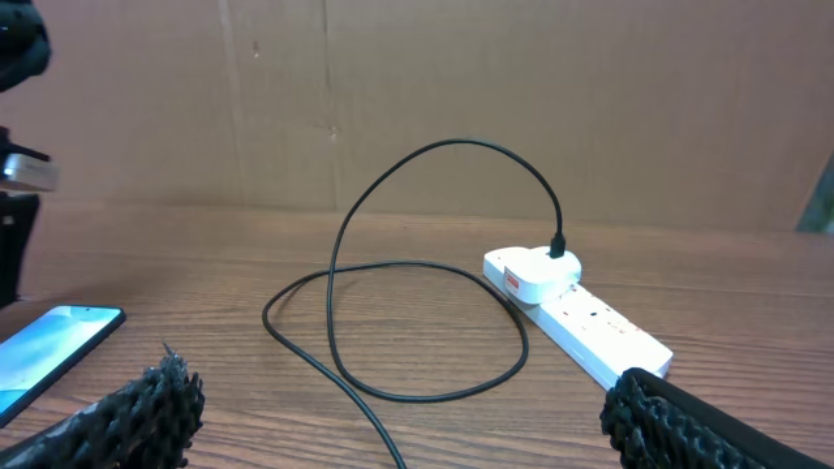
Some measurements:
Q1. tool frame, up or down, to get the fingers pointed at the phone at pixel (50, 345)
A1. down

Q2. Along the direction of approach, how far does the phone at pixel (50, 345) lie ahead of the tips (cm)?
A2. 21.0 centimeters

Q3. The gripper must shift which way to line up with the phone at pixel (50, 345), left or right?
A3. left

